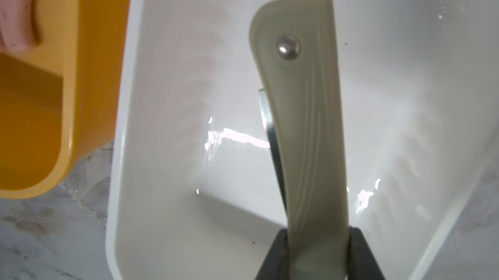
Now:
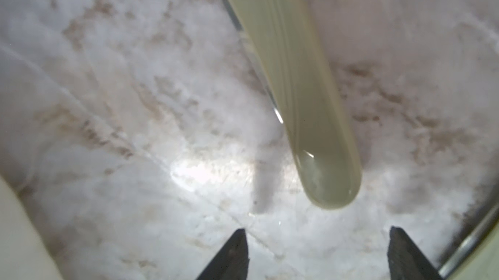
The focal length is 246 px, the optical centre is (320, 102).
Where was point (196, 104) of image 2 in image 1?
out of view
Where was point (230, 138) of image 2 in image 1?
out of view
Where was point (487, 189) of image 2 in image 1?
out of view
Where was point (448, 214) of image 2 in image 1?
out of view
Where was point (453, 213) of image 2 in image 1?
out of view
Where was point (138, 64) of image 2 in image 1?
out of view
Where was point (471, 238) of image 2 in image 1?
out of view
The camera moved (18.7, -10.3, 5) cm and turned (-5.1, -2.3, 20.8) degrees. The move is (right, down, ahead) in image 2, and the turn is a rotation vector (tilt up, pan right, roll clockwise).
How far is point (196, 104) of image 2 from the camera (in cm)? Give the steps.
In image 1: out of view, so can't triangulate
Estimated depth: about 8.8 cm
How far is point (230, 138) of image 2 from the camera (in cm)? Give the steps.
In image 1: out of view, so can't triangulate
Estimated depth: about 9.3 cm
